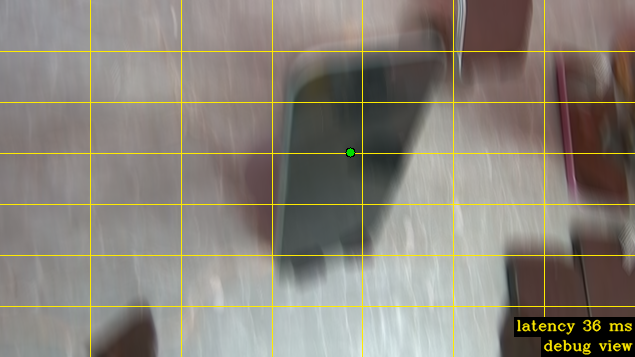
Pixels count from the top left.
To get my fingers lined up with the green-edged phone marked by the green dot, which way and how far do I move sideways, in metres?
0.012 m to the right
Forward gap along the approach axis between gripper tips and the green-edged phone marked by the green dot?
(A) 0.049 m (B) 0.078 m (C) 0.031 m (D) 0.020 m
B
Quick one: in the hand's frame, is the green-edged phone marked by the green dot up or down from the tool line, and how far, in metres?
0.006 m up
